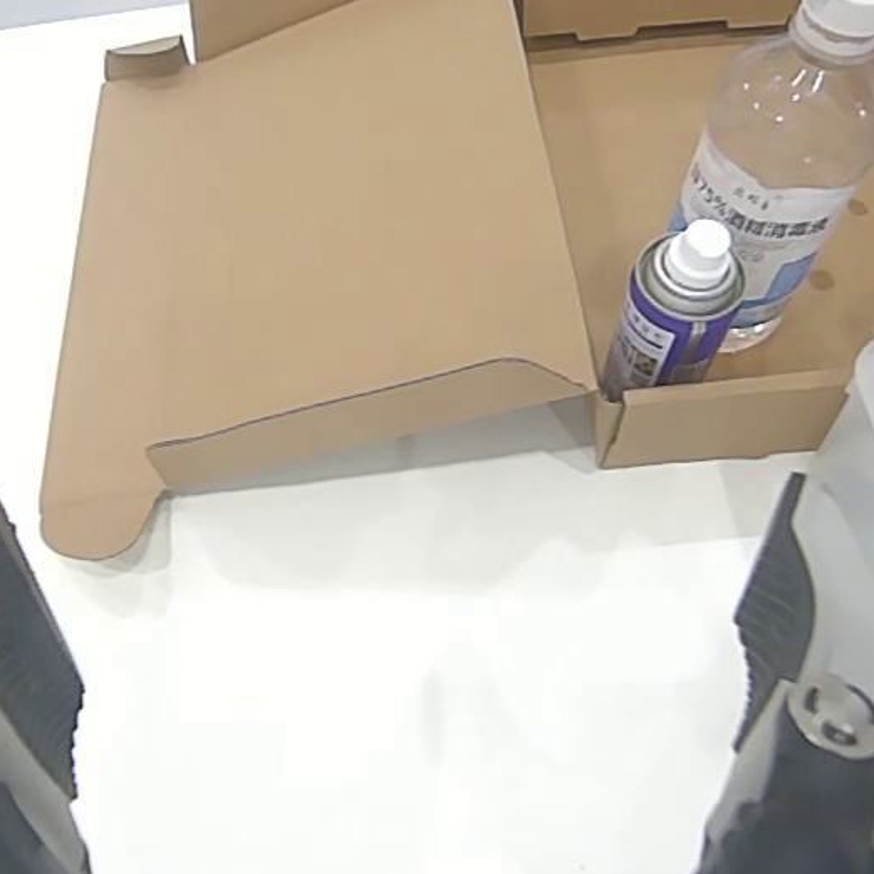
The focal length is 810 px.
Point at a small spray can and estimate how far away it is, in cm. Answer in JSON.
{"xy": [688, 280], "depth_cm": 30.4}
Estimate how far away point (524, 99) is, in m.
0.409
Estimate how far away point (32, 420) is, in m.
0.423
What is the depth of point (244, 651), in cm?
36.0
